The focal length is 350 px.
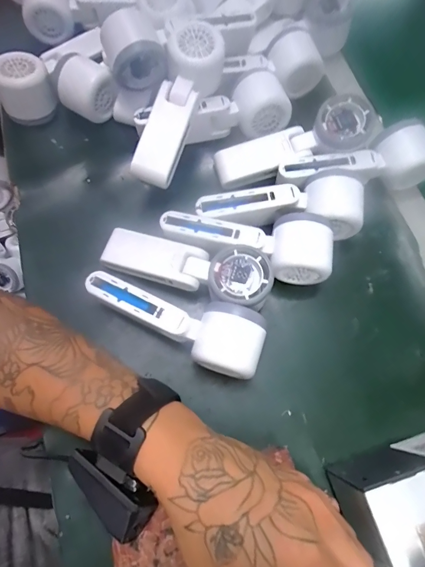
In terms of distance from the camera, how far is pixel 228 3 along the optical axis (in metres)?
0.41

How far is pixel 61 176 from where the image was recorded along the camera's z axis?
0.39 metres

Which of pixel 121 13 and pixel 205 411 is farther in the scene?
pixel 121 13

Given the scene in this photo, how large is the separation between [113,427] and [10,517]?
26.1 cm

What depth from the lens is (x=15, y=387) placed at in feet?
0.84

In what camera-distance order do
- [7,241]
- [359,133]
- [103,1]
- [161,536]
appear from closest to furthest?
1. [161,536]
2. [359,133]
3. [103,1]
4. [7,241]

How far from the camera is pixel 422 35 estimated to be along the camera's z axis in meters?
1.02

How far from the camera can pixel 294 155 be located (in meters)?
0.37

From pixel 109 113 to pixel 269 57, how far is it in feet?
0.65

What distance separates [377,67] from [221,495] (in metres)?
1.27

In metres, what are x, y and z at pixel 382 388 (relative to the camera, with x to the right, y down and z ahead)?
(0.162, 0.100, 0.332)

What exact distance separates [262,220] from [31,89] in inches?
11.06

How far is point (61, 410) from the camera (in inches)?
9.66

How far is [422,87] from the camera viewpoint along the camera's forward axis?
3.603 ft

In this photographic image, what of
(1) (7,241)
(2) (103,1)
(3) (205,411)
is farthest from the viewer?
(1) (7,241)

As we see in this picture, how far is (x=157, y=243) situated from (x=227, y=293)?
88 mm

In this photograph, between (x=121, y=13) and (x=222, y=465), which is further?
(x=121, y=13)

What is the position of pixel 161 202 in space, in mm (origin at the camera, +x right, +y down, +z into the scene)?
(-59, -95, 406)

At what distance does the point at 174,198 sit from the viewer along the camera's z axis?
1.346 ft

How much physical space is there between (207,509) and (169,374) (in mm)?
139

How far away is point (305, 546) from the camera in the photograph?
0.628ft

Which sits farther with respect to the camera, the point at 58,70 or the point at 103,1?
the point at 103,1

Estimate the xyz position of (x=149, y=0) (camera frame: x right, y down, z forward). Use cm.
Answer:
(-7.1, -31.9, 39.4)
